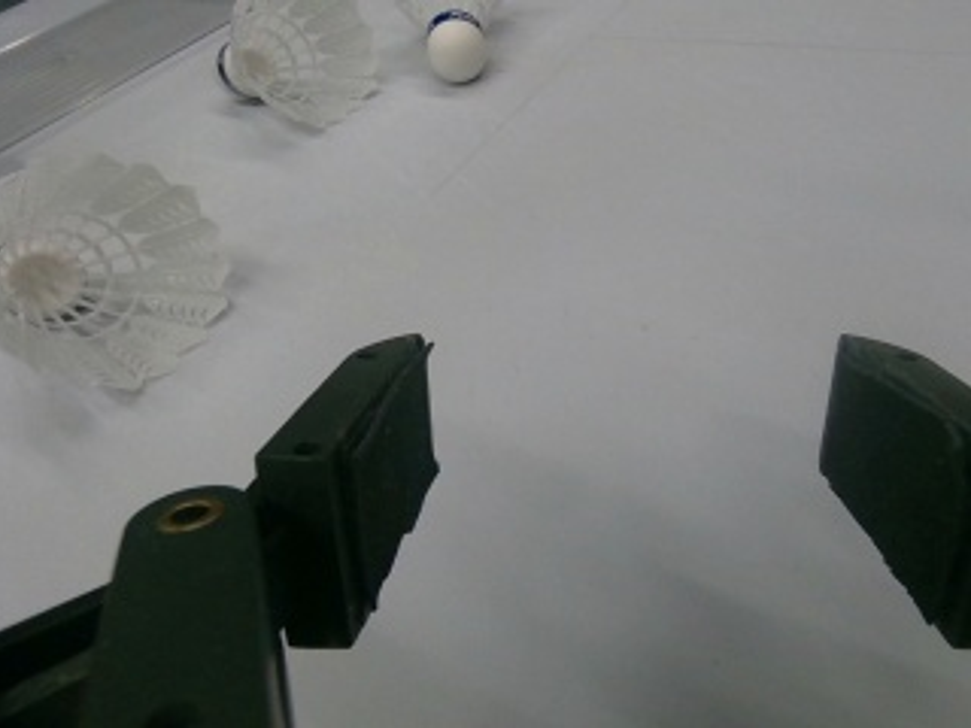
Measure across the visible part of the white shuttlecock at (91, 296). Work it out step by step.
Actual size ~ 5.9 cm
Opposite edges: (73, 376), (122, 166)
Size in pixels = sqrt((122 - 73)**2 + (376 - 166)**2) = 216 px
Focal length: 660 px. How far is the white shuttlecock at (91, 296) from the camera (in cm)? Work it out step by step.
Depth = focal length * actual size / size in pixels = 660 * 5.9 / 216 = 18.0 cm
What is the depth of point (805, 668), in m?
0.114
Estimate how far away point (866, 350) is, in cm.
9.4
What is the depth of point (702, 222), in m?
0.203
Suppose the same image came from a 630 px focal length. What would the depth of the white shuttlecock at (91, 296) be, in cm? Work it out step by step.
Depth = focal length * actual size / size in pixels = 630 * 5.9 / 216 = 17.2 cm
